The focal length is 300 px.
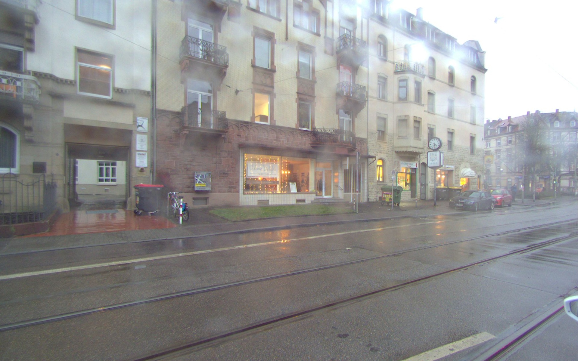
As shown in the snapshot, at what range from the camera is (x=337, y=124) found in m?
27.3

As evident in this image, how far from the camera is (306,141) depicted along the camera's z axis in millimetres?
21107

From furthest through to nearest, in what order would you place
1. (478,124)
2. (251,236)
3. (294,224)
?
(478,124) > (251,236) > (294,224)

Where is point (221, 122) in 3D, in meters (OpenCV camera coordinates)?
(-4.13, -3.40, 17.47)

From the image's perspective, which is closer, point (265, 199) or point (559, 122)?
point (265, 199)

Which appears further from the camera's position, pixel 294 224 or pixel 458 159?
pixel 458 159

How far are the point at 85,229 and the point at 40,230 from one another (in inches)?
45.3

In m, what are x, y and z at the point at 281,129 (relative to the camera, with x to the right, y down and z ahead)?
(-0.64, -3.42, 19.94)

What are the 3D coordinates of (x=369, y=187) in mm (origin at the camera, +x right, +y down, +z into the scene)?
(6574, 386, 24872)

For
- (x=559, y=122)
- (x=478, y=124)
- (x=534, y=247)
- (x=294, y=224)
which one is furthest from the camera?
(x=559, y=122)

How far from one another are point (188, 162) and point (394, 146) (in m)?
18.2

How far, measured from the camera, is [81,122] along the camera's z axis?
13.5m

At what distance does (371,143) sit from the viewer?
2508 cm

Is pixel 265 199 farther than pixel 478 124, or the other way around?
pixel 478 124

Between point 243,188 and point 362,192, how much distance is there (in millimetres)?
10828

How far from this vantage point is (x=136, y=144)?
1481 cm

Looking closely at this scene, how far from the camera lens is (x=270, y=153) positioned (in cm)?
1956

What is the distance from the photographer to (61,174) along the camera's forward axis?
1366 centimetres

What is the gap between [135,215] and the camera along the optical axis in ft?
41.4

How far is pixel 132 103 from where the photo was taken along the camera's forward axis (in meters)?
14.5

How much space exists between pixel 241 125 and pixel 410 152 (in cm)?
1654

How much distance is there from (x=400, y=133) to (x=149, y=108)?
2046 cm

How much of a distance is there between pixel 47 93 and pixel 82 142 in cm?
245
